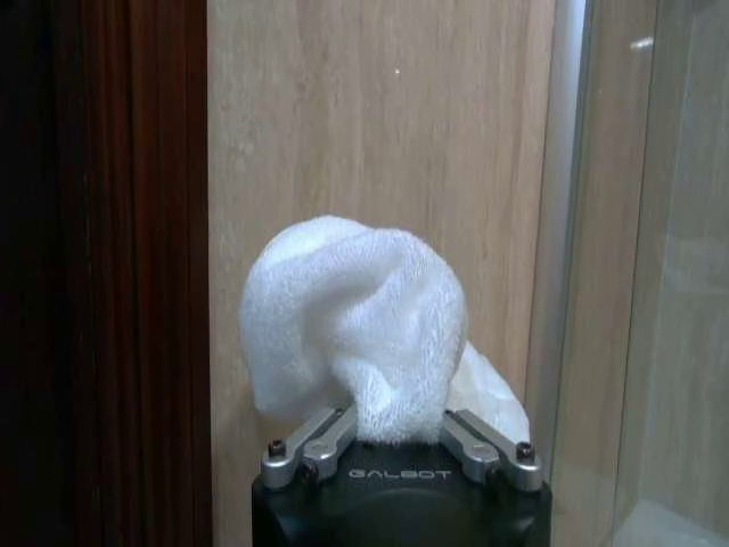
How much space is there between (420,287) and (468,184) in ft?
1.07

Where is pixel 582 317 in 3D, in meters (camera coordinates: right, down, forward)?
(0.323, 0.047, 0.553)

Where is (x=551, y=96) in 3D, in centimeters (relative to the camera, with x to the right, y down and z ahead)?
(27.7, -20.2, 55.5)

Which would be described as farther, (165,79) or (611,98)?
(611,98)

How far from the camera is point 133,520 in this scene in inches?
9.24

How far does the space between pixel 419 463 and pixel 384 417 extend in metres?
0.02

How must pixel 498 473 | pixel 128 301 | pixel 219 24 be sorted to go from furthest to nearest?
pixel 219 24 → pixel 128 301 → pixel 498 473

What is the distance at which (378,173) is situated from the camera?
373 mm

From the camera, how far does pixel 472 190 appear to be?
46.9cm

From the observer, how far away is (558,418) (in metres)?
0.58

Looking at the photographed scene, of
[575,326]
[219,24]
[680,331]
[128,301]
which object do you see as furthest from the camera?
[575,326]

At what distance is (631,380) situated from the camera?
0.51 m

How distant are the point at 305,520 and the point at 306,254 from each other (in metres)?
0.09

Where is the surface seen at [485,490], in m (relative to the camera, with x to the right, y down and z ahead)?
(0.039, 0.053, 0.122)

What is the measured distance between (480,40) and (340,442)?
430 millimetres

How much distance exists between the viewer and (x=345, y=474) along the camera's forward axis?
0.427 feet

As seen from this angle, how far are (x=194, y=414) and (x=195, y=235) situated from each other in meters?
0.10

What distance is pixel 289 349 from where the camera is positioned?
17.6 cm

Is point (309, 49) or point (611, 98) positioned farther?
point (611, 98)

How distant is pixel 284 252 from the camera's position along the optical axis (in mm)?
181

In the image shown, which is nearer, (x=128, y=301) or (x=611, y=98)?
(x=128, y=301)

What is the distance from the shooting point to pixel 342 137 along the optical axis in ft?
1.12

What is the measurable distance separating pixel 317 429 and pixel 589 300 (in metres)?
0.53
